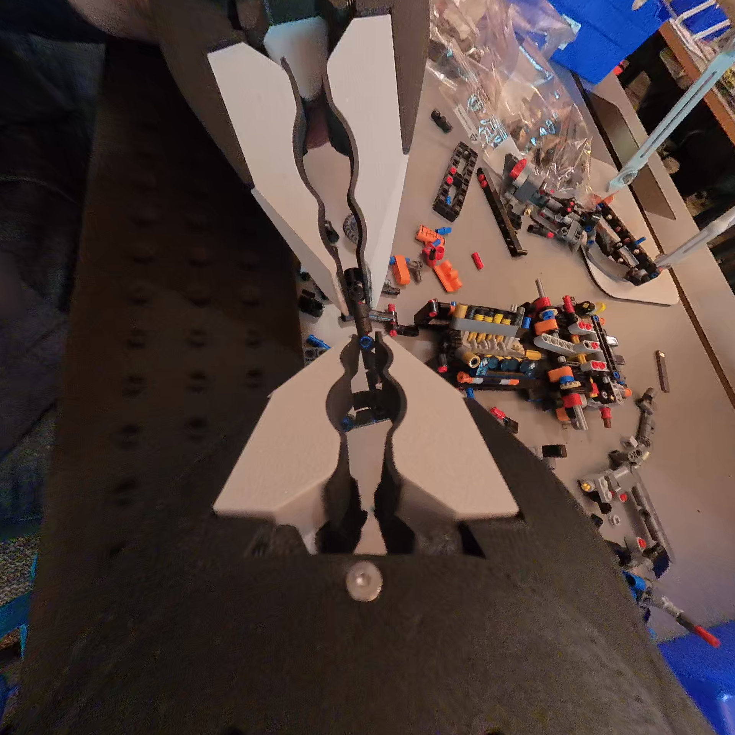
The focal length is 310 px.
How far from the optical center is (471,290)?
0.26 metres

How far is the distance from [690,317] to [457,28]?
437 mm

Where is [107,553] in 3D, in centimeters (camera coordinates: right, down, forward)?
(-9.4, 6.7, 11.1)

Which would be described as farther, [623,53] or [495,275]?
[623,53]

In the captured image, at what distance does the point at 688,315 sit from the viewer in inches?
15.54

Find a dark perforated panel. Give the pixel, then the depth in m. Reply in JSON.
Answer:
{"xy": [179, 278], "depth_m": 0.151}

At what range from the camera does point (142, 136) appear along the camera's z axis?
0.17 meters

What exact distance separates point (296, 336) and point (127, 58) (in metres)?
0.19

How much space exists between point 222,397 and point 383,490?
9.9 cm

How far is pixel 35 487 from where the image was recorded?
9.06 inches

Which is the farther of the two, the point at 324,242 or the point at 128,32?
the point at 128,32

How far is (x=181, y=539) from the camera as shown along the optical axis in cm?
5.8

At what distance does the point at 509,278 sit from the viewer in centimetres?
28.2

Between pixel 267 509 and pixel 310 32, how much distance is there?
167 millimetres

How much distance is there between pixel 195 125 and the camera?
183mm

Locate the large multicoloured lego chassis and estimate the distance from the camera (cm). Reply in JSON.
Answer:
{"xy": [537, 350], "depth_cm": 25.2}

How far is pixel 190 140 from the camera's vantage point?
0.18m

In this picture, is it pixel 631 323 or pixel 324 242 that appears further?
pixel 631 323

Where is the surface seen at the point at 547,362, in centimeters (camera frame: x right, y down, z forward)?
(14.7, -0.4, 25.2)

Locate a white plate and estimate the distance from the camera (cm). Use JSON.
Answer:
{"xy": [634, 291], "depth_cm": 35.6}
